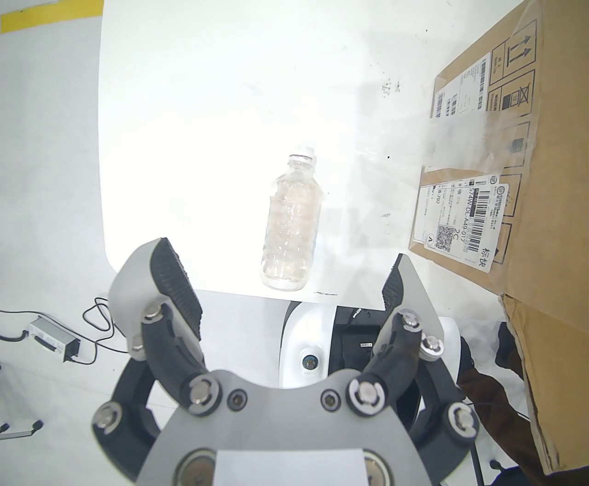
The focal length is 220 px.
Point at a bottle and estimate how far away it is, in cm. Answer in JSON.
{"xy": [295, 196], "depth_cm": 26.5}
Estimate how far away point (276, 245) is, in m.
0.284
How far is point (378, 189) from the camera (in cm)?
30.6
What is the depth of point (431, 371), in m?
0.078
